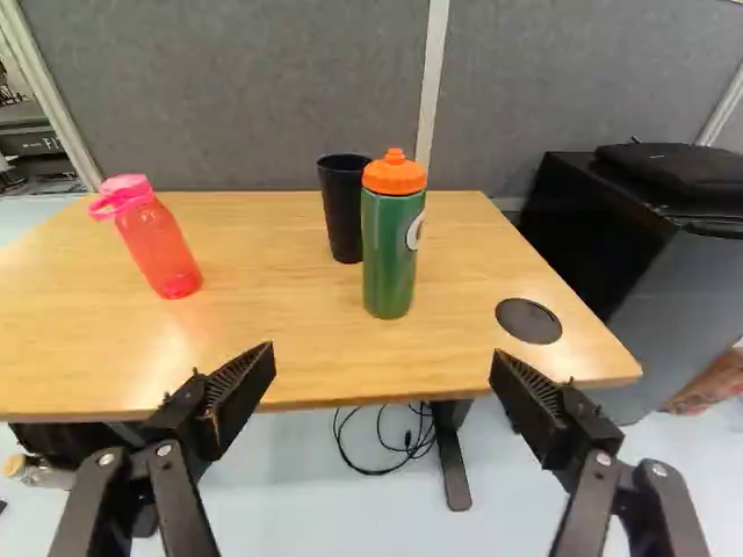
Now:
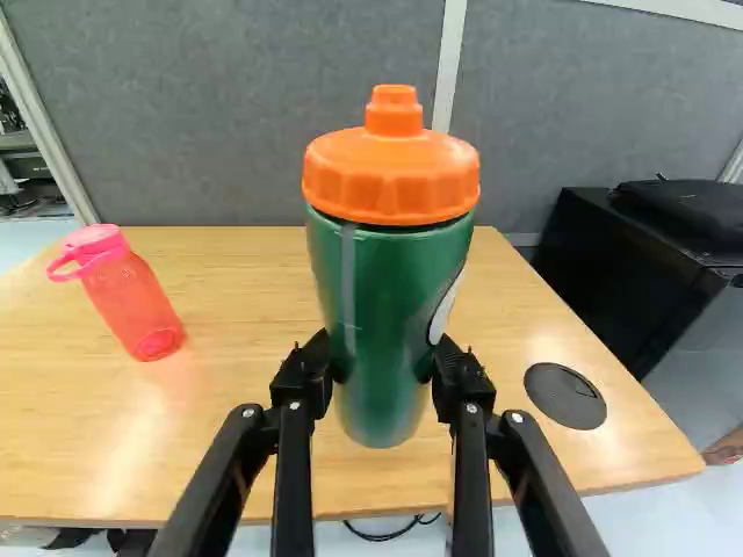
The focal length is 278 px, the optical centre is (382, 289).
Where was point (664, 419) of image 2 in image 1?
[611, 339]
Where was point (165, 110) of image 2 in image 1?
[166, 76]
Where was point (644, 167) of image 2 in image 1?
[625, 131]
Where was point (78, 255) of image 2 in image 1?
[113, 199]
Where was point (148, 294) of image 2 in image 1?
[171, 237]
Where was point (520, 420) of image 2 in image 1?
moved
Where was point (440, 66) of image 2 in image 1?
[429, 31]
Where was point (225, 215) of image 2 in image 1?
[226, 180]
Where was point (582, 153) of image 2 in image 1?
[564, 118]
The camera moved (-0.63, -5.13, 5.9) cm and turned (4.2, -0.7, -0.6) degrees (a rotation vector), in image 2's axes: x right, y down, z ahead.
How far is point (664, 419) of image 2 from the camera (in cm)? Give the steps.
Same point in image 1: (611, 339)
Lens distortion: too large to triangulate
Depth by eye ≈ 31.1 cm
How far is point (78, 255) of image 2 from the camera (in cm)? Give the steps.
Same point in image 1: (113, 199)
Lens distortion: too large to triangulate
Depth by eye ≈ 26.4 cm
